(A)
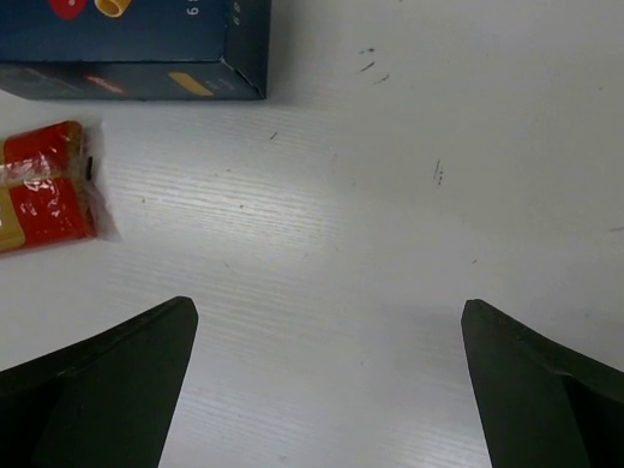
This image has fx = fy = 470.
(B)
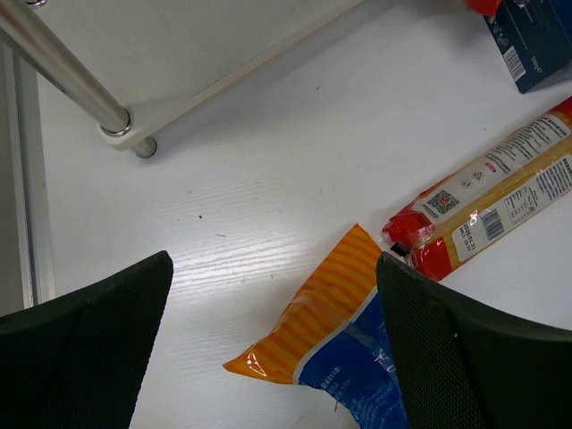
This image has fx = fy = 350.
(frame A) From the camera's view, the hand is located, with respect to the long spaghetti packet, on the right.
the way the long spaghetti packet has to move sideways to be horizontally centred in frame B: left.
